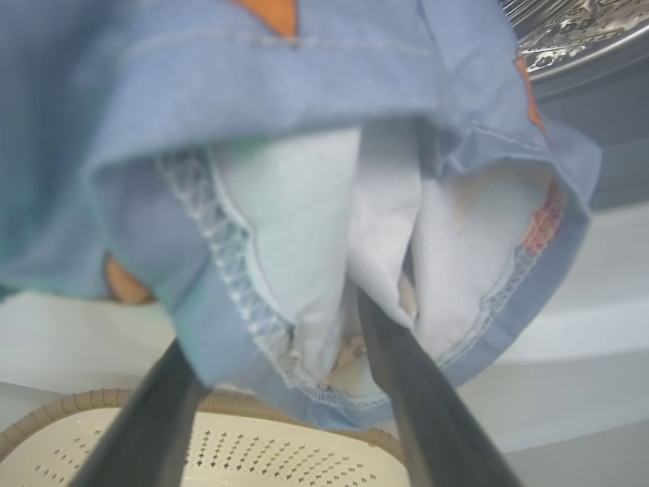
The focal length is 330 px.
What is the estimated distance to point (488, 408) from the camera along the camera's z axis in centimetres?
23.3

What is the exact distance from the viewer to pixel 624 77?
0.364ft

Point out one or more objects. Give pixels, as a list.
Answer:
- hanging folds (275, 135)
- steel drum (580, 28)

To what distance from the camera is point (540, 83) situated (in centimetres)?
13.3

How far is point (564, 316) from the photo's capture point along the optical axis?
6.20 inches

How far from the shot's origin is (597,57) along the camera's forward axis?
0.393 ft

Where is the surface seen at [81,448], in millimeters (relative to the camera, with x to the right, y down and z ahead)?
(-155, 131, 199)

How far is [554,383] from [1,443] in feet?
1.030

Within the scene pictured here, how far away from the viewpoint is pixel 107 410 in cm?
19.3

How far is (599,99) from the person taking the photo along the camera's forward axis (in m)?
0.114

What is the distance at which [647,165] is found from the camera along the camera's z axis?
4.15 inches

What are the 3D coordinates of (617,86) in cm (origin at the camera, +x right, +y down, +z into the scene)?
(9.7, -5.2, 11.1)
